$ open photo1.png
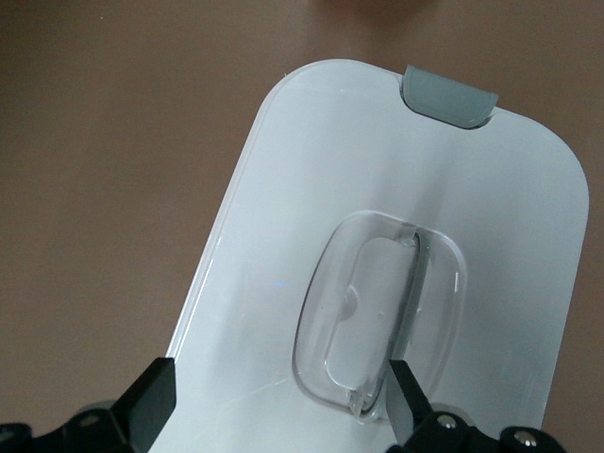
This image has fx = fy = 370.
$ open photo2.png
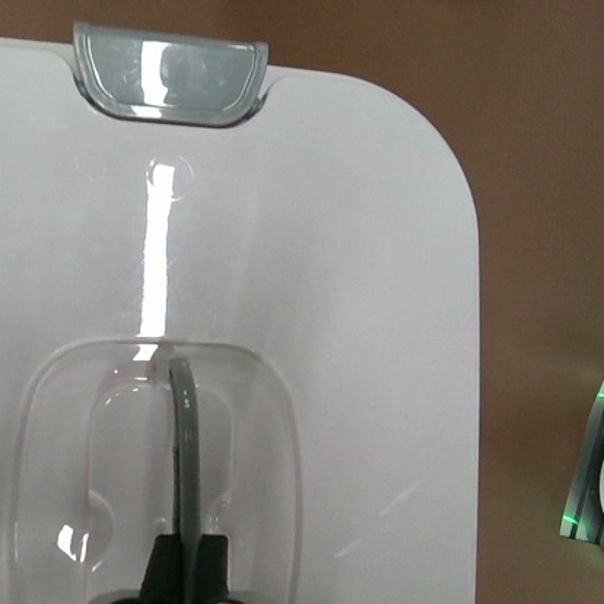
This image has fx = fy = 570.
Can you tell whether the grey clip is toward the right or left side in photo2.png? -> left
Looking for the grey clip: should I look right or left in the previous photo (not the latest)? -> right
